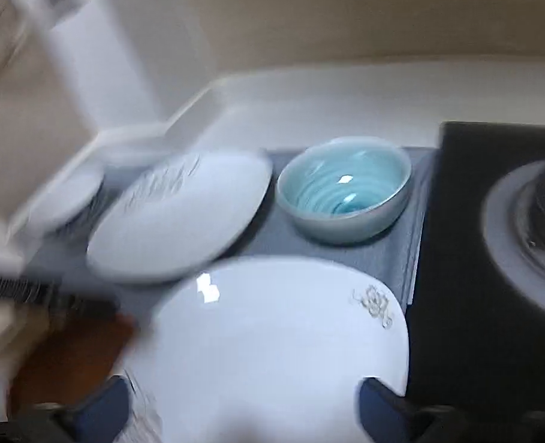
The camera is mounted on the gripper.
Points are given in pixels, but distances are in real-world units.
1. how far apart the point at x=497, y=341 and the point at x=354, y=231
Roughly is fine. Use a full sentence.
From the point at x=497, y=341 to the point at x=354, y=231 it is 14cm.
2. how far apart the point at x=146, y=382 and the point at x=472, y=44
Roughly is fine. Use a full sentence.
From the point at x=146, y=382 to the point at x=472, y=44 it is 53cm.
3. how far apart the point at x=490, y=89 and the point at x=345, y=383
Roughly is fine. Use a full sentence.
From the point at x=490, y=89 to the point at x=345, y=383 it is 43cm.
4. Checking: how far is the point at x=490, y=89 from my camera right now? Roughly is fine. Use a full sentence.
From the lens, the point at x=490, y=89 is about 51cm away.
